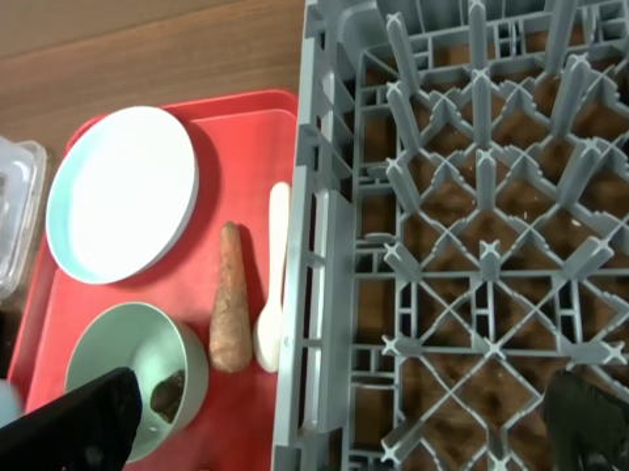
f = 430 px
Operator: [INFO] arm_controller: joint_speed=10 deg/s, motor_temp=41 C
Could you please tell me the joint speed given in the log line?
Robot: 10 deg/s
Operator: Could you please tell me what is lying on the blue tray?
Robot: The tray is actually red, and it holds items including a carrot, a spoon and some dishes.
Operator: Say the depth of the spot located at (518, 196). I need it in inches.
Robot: 11.7 inches
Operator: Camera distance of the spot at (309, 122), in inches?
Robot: 10.7 inches
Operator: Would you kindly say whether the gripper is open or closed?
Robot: It's open.
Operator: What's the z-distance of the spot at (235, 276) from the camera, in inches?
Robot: 13.9 inches
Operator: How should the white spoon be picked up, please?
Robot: Gently, by its handle.
